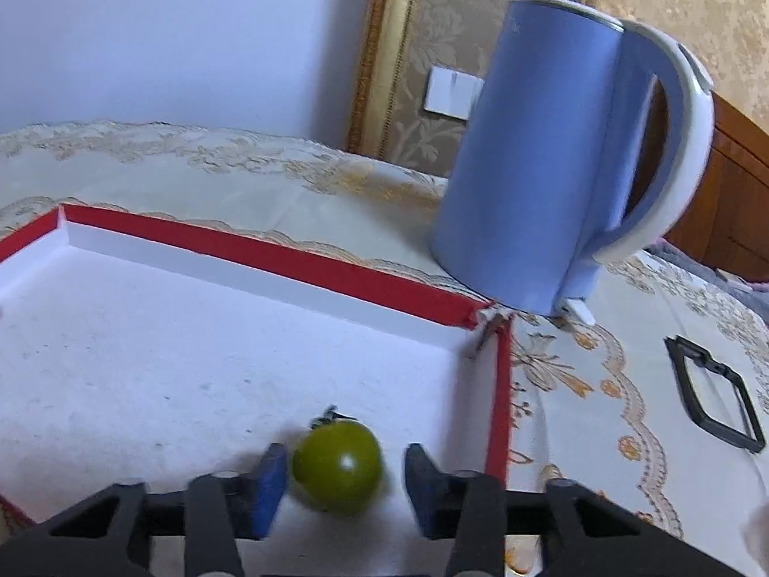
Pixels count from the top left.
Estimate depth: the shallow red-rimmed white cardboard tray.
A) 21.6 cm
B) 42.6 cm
A)

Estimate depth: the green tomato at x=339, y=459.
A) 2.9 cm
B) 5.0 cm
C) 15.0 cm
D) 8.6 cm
C)

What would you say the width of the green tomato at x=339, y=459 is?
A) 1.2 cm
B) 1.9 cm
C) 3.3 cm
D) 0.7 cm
C)

